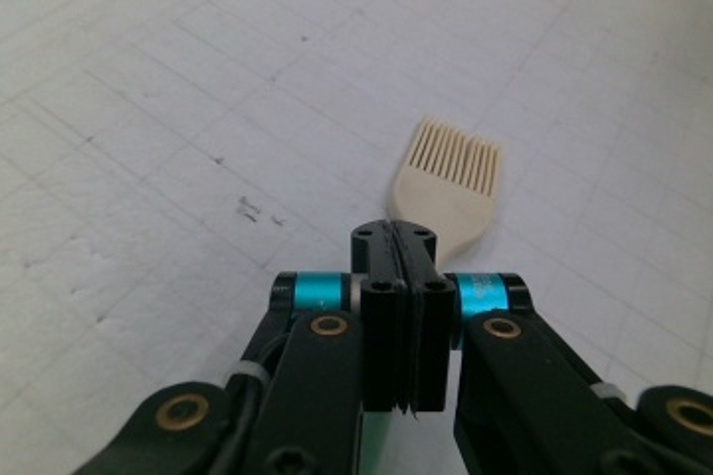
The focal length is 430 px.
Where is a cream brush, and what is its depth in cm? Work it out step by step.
Location: (448, 183)
Edges: (396, 176), (492, 214)
Apparent size = sqrt((492 - 396)^2 + (214 - 176)^2) = 103 px
Physical size: about 3.4 cm
Distance = focal length * physical size / apparent size = 430 * 3.4 / 103 = 14.2 cm
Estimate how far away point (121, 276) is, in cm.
11.6
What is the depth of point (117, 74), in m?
0.150
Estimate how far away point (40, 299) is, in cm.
11.0
